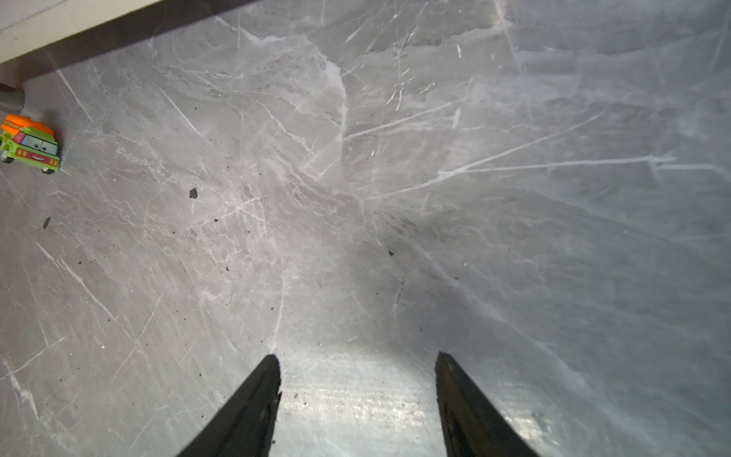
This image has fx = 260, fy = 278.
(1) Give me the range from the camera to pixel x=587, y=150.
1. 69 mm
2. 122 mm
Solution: 2. 122 mm
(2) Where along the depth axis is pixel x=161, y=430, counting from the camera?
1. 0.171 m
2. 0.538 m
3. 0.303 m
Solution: 1. 0.171 m
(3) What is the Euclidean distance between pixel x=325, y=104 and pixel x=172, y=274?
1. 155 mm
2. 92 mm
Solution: 1. 155 mm
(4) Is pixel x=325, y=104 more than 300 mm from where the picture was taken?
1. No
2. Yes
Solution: 1. No
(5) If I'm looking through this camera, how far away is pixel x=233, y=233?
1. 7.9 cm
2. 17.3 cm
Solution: 2. 17.3 cm
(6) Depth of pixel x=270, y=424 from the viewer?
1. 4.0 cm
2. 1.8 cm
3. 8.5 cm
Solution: 3. 8.5 cm
